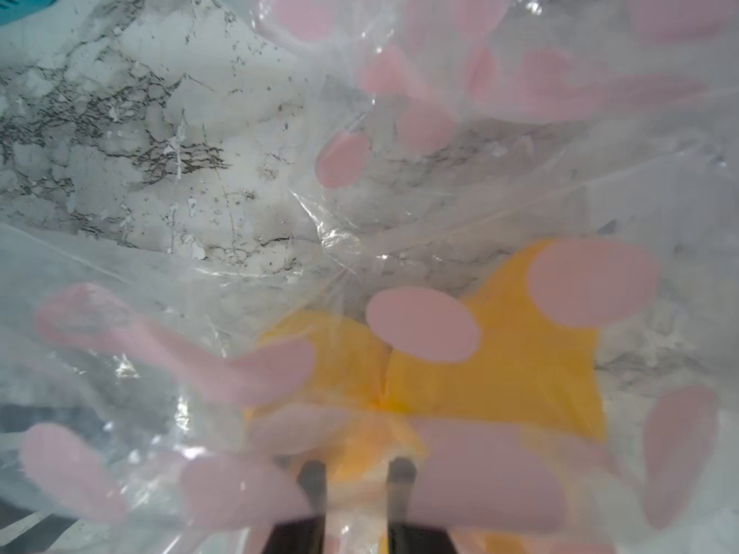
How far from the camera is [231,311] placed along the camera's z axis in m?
0.204

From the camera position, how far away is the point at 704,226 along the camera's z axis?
146mm

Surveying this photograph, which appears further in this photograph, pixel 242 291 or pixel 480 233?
pixel 242 291

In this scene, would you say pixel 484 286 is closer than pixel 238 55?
Yes

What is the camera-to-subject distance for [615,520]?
0.519ft

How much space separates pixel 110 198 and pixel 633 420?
0.296m

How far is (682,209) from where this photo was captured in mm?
148

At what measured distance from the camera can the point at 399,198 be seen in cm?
17.5

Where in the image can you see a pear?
[502, 378]

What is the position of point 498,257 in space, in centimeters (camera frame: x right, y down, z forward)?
(5.5, -0.8, 16.6)

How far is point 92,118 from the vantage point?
0.224 meters

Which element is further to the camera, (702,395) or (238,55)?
(238,55)

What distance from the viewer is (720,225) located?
0.145 m

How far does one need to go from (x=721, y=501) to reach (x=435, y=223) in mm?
147

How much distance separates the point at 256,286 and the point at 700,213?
19.4 centimetres

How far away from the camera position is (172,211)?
211mm

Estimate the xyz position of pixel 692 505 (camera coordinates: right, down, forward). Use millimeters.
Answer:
(124, 82, 153)

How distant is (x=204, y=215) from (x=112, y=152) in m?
0.080
